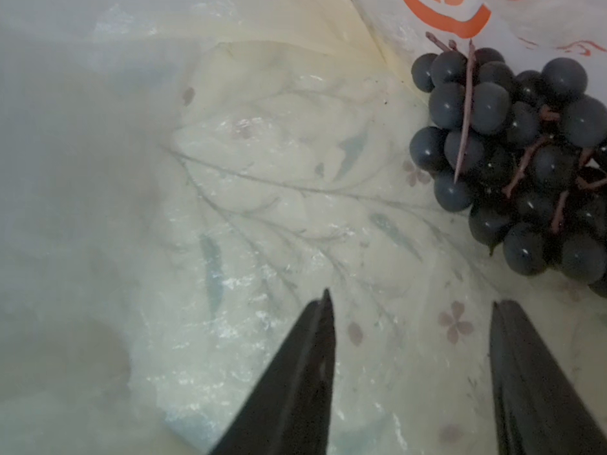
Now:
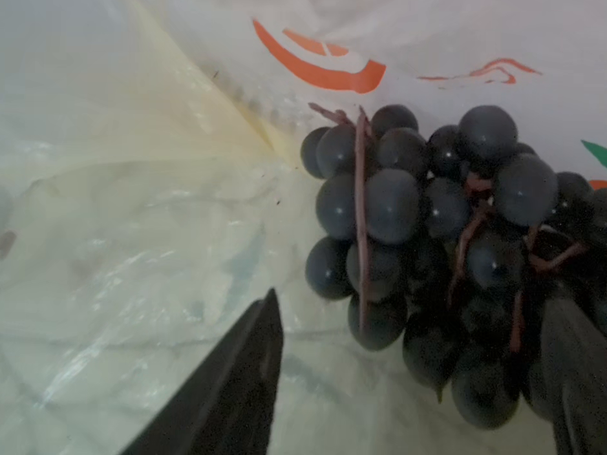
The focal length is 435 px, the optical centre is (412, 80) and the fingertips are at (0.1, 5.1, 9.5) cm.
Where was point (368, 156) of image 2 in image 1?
[473, 72]
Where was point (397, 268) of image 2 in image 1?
[480, 155]
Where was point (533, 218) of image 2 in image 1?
[588, 142]
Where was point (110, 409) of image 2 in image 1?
[257, 220]
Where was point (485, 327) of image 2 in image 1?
[533, 213]
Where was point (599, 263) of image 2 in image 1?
out of view
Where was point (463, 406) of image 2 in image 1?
[511, 258]
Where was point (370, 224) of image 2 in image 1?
[473, 114]
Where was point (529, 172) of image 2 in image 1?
[591, 106]
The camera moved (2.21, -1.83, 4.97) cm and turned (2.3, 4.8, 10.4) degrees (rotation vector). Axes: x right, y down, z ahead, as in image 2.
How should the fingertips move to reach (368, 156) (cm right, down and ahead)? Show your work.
In image 1: (473, 72)
Lens distortion: small, but non-square pixels can throw off triangulation
Depth ≈ 12.7 cm
Right of the camera ≈ -1.3 cm
Down from the camera ≈ 2.0 cm
From the fingertips = (right, down, depth) - fingertips = (-1.3, 2.0, 12.7) - (0.1, 5.1, 9.5) = (-1.4, -3.1, 3.2) cm
If I closed now, would that point be between the fingertips? no
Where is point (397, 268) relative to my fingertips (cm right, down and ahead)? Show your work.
In image 1: (480, 155)
Lens distortion: small
With the camera's turn undone = (480, 155) rotated by (-2.3, -4.8, -10.4) degrees = (458, 162)
Disparity in y = 162 - 268 = -106 px
Pixels from centre = 162 - 80 = 82 px
Depth = (focal length · move down - pixels from centre · move ahead) / disparity = (435 · (-1.83) - 82 · 4.97) / (-106) = (-796.05 - 407.54) / (-106) = -1203.59 / (-106) = 11.4 cm
Right of the camera ≈ -0.4 cm
Down from the camera ≈ 4.6 cm
From the fingertips = (right, down, depth) - fingertips = (-0.4, 4.6, 11.4) - (0.1, 5.1, 9.5) = (-0.5, -0.5, 1.9) cm
If I closed now, would that point be between the fingertips? no
